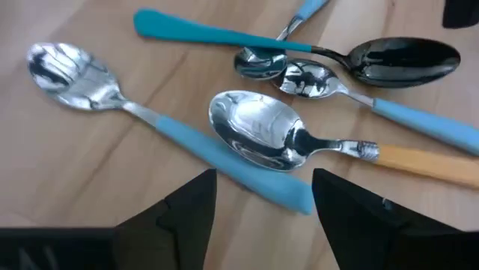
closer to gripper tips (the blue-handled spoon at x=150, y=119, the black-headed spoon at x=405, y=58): the blue-handled spoon
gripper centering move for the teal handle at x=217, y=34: left: 25 millimetres, up: 62 millimetres
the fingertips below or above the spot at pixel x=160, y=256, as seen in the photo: above
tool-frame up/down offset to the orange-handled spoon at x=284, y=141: up: 13 millimetres
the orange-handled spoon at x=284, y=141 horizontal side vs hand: right
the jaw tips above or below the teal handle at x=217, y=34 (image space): below
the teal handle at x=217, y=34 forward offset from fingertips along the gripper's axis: 66 millimetres
